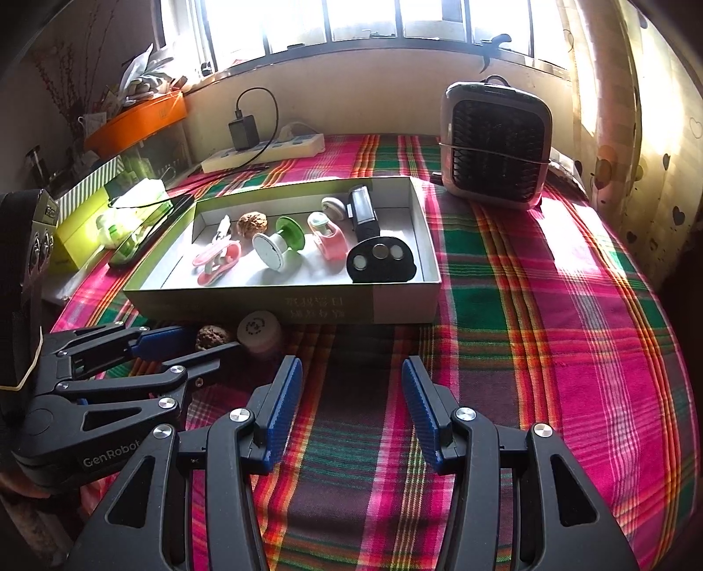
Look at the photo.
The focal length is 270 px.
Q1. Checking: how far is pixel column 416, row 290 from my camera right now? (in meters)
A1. 0.144

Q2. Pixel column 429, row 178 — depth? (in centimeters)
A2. 31.9

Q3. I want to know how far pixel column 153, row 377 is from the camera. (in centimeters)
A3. 9.3

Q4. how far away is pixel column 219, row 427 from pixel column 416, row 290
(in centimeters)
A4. 11.6

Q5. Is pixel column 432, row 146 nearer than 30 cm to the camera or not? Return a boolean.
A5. False

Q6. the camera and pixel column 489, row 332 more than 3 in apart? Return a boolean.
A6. True

